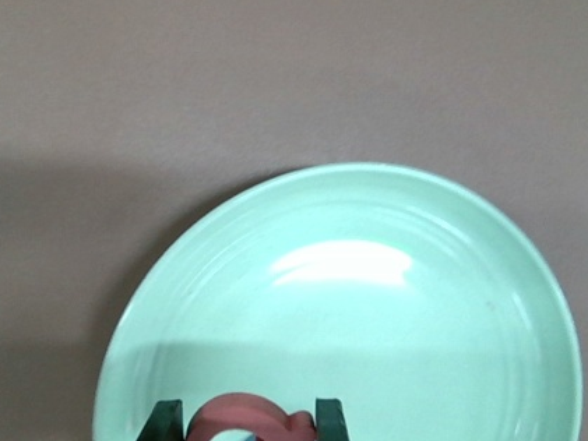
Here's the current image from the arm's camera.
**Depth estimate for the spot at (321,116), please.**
About 22.8 centimetres.

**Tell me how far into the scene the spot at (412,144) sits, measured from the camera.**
About 23.8 centimetres.

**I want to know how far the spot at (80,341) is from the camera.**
About 20.8 centimetres.

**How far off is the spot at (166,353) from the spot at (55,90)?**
About 11.0 centimetres.

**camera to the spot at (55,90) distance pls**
About 20.5 centimetres.

